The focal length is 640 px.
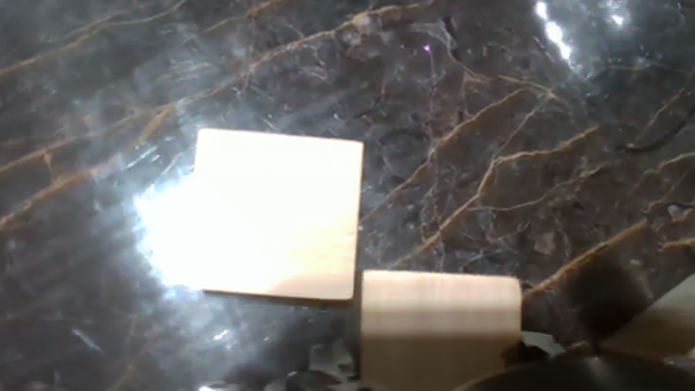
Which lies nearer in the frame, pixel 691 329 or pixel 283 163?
pixel 283 163

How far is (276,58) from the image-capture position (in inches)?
9.56

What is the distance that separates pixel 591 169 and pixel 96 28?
0.642ft

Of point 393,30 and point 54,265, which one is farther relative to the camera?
point 393,30

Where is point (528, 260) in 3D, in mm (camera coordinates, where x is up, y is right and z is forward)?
(-25, 69, 246)

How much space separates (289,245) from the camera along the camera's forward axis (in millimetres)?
187

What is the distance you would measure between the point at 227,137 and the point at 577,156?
0.462 feet

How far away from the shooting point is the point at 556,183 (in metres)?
0.250

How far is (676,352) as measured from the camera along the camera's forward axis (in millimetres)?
204

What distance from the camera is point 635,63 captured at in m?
0.261

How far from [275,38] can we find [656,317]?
0.571 ft

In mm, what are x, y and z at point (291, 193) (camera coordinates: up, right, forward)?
(1, -17, 189)

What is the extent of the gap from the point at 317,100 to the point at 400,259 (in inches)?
2.68

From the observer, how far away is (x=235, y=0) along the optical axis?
24.4 cm

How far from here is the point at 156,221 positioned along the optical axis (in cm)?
23.0

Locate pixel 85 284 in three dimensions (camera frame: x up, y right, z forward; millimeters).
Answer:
(-32, -94, 224)

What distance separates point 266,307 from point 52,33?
0.422 feet

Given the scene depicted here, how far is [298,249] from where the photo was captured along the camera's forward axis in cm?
18.7

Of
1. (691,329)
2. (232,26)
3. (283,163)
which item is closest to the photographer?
(283,163)

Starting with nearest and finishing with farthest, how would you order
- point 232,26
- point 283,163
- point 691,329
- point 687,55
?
point 283,163 < point 691,329 < point 232,26 < point 687,55

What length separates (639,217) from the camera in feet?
0.829

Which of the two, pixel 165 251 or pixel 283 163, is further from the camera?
pixel 165 251

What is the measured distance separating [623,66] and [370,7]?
103mm
